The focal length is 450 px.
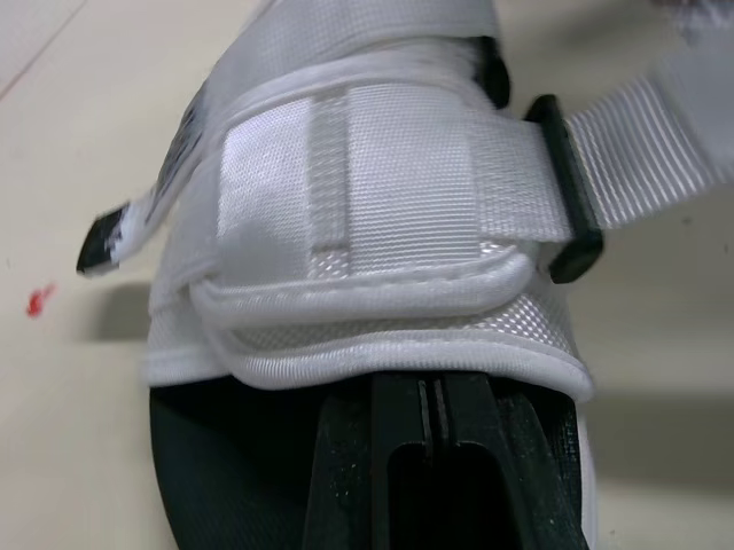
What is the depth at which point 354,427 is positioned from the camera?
0.066 meters

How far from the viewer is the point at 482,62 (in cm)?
8.5

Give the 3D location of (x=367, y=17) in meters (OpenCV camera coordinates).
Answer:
(0.000, -0.047, 0.082)

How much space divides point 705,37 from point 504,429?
6.8 centimetres

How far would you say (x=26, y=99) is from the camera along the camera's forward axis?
23.5cm

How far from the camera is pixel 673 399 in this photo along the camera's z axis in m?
0.094

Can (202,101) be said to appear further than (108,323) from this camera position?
No

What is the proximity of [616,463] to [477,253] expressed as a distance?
0.183 feet

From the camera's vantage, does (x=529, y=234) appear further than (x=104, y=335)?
No

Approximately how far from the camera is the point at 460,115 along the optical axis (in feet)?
0.256

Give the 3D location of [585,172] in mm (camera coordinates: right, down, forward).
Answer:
(36, -18, 76)

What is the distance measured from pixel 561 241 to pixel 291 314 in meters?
0.044

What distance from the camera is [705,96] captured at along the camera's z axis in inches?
2.59

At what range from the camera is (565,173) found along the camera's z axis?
75 mm

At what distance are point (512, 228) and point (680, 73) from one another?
0.034 meters

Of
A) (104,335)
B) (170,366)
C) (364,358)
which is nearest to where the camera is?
(364,358)

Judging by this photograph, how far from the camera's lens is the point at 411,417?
0.205ft

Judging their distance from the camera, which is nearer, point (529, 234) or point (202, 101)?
point (529, 234)

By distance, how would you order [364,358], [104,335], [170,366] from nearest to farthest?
[364,358] → [170,366] → [104,335]

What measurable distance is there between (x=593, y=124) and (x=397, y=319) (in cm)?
4.8

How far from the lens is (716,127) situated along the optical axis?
0.065 m

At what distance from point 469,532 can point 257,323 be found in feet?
0.144

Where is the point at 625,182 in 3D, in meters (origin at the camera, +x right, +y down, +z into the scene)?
(0.042, -0.015, 0.073)
